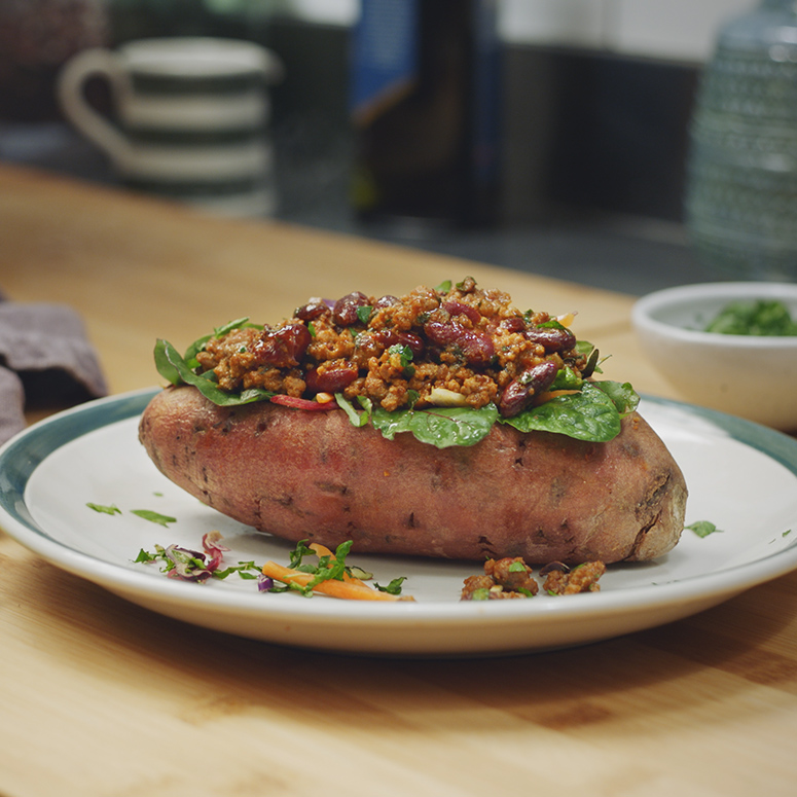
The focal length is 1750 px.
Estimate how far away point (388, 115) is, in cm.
98.0
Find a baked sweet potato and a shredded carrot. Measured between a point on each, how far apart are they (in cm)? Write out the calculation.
Baked sweet potato: at (423, 484), depth ~ 46.5 cm
Shredded carrot: at (328, 585), depth ~ 43.8 cm
Gap in the image plane ~ 3.4 cm
Depth gap = 46.5 - 43.8 = 2.7 cm
Total distance = sqrt(gap in the image plane**2 + depth gap**2) = sqrt(3.4**2 + 2.7**2) = 4.3 cm
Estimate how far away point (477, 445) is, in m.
0.462
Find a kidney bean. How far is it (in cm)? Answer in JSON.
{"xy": [462, 339], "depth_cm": 47.3}
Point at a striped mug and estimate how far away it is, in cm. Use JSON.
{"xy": [183, 119], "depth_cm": 107.5}
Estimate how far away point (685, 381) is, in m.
0.590
